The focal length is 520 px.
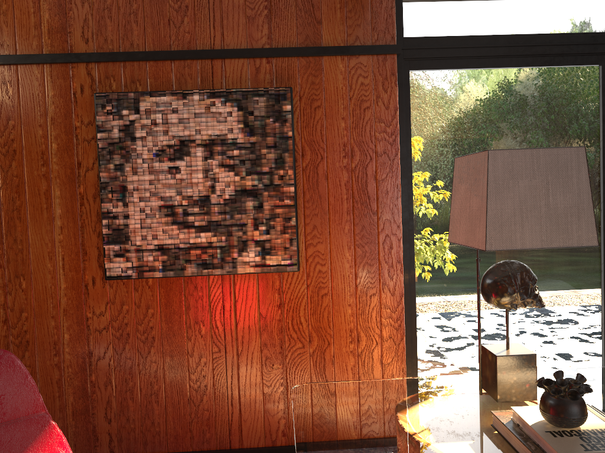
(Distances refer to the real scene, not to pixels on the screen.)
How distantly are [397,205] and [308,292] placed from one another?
1.98 ft

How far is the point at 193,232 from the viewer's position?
245cm

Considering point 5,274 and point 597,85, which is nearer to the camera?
point 5,274

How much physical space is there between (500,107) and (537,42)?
1.20ft

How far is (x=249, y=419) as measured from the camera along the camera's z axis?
8.44 feet

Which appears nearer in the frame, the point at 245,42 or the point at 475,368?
the point at 245,42

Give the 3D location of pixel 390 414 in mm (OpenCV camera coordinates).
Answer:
(247, 532, 1477)

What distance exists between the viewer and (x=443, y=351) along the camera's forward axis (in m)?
2.68

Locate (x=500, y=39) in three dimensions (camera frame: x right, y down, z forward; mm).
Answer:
(982, -930, 2597)

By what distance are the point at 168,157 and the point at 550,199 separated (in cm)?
165

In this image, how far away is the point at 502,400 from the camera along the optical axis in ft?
5.02

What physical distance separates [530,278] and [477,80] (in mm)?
1417

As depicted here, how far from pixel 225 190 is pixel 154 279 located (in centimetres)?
55

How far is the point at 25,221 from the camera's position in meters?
2.47

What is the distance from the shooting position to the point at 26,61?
95.3 inches

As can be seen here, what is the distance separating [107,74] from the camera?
2.46 m

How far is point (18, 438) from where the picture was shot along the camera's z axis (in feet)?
3.67

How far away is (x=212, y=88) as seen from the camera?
2483 millimetres

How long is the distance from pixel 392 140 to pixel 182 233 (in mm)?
1095

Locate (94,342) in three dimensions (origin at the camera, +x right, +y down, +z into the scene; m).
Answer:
(-1.00, 0.56, 2.52)
